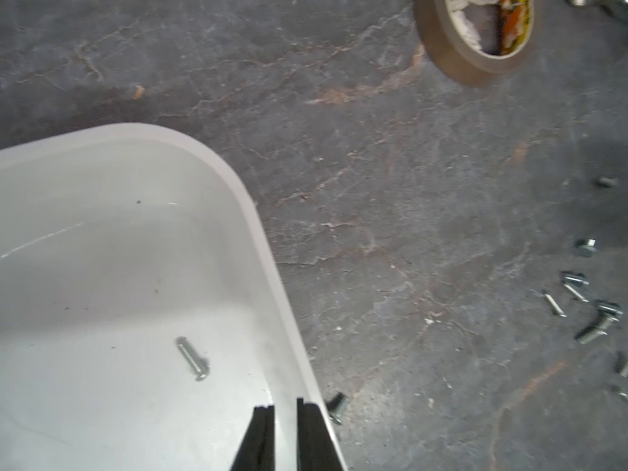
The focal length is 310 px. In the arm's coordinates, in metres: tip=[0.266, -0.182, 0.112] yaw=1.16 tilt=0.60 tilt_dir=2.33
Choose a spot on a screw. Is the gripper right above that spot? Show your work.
Screw: at (199, 365)
Where the gripper would land: (240, 352)
Gap right in the image ≈ -0.025 m
Gap up in the image ≈ -0.005 m
Image right, in the arm's axes = (cos(yaw), sin(yaw)) = (cos(1.16), sin(1.16)) = (0.399, 0.917)
Image up, in the arm's axes = (-sin(yaw), cos(yaw)) = (-0.917, 0.399)
Move = gap right * image right + gap up * image up = -0.025 * (0.399, 0.917) + (-0.005) * (-0.917, 0.399) = (-0.005, -0.025) m
New position = tip + move = (0.266, -0.182) + (-0.005, -0.025) = (0.261, -0.207) m
Length of the move = sqrt((-0.005)^2 + (-0.025)^2) = 0.025 m
Lined up (within 0.02 m)? 0.025 >= 0.02, so no
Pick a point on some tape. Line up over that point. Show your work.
Tape: at (470, 66)
Where the gripper would land: (240, 352)
Gap right in the image ≈ 0.165 m
Gap up in the image ≈ 0.185 m
Image right, in the arm's axes = (cos(yaw), sin(yaw)) = (cos(1.16), sin(1.16)) = (0.399, 0.917)
Image up, in the arm's axes = (-sin(yaw), cos(yaw)) = (-0.917, 0.399)
Move = gap right * image right + gap up * image up = 0.165 * (0.399, 0.917) + 0.185 * (-0.917, 0.399) = (-0.104, 0.225) m
New position = tip + move = (0.266, -0.182) + (-0.104, 0.225) = (0.162, 0.043) m
Length of the move = sqrt((-0.104)^2 + 0.225^2) = 0.248 m
Already lined up (within 0.02 m)? 0.248 >= 0.02, so no
